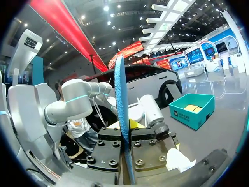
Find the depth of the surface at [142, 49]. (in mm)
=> 6425 mm
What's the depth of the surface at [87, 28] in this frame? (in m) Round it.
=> 3.94 m
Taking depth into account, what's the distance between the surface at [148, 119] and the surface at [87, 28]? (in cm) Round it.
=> 615 cm
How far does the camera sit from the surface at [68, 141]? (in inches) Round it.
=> 49 in
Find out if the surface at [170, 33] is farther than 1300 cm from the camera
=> no
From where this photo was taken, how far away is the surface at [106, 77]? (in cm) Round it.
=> 278 cm
